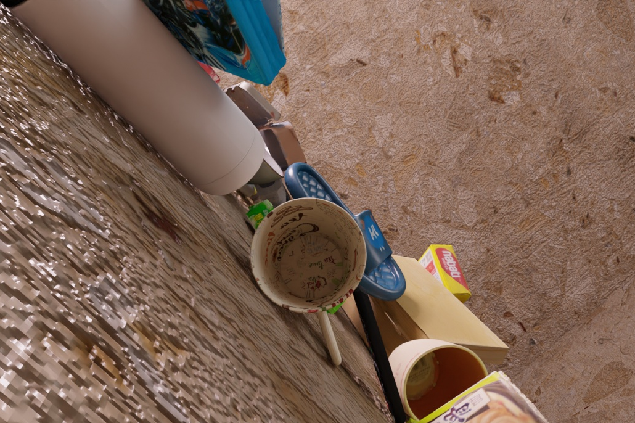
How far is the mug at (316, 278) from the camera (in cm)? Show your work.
Endpoints: (335, 204), (335, 365)
Physical size: about 12.4 cm
Apparent size = 365 - 204 = 161 px
Focal length: about 570 px
Depth = focal length * physical size / apparent size = 570 * 12.4 / 161 = 43.9 cm
